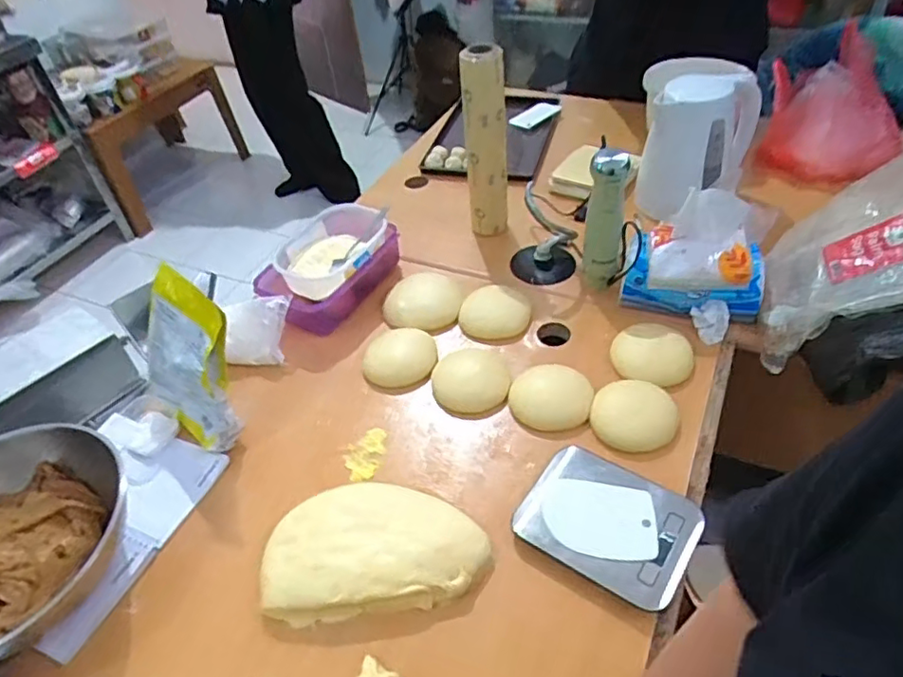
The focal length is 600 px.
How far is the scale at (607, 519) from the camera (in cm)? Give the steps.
Edge pixels: (536, 480), (686, 568)
Actual size ≈ 18.9 cm
Size in pixels = √((686 - 536)² + (568 - 480)²) = 174 px
Depth = focal length × actual size / size in pixels = 600 × 18.9 / 174 = 65.2 cm
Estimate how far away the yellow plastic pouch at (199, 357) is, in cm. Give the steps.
Edge pixels: (175, 270), (201, 446)
Actual size ≈ 22.1 cm
Size in pixels = √((201 - 175)² + (446 - 270)²) = 178 px
Depth = focal length × actual size / size in pixels = 600 × 22.1 / 178 = 74.5 cm
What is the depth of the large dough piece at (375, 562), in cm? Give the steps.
Edge pixels: (259, 571), (489, 537)
Actual size ≈ 24.9 cm
Size in pixels = √((489 - 259)² + (571 - 537)²) = 232 px
Depth = focal length × actual size / size in pixels = 600 × 24.9 / 232 = 64.4 cm
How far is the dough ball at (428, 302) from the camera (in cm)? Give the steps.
Edge pixels: (383, 302), (462, 302)
Actual size ≈ 12.1 cm
Size in pixels = 462 - 383 = 79 px
Depth = focal length × actual size / size in pixels = 600 × 12.1 / 79 = 91.9 cm
